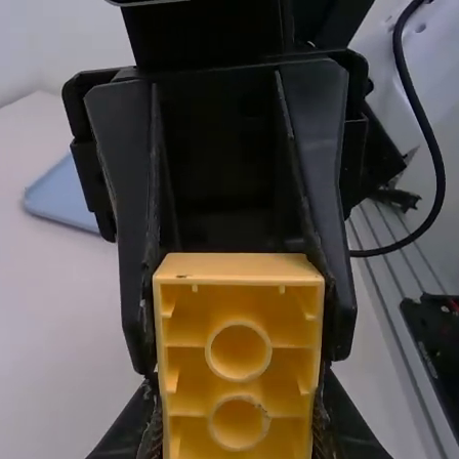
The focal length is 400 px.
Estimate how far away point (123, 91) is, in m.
0.11
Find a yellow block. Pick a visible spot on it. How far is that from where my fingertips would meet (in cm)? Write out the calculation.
Where the fingertips would meet: at (217, 395), depth ~ 9.5 cm
Yellow block: at (240, 315), depth ~ 7.6 cm
Forward = object depth - fingertip depth = 7.6 - 9.5 = -1.9 cm
Right of the fingertips ~ 0.4 cm
Down from the fingertips ~ -2.2 cm
Straight-line distance = sqrt(forward**2 + right**2 + down**2) = sqrt((-1.9)**2 + 0.4**2 + (-2.2)**2) = 2.9 cm
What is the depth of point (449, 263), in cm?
64.1
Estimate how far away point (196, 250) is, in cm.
14.5
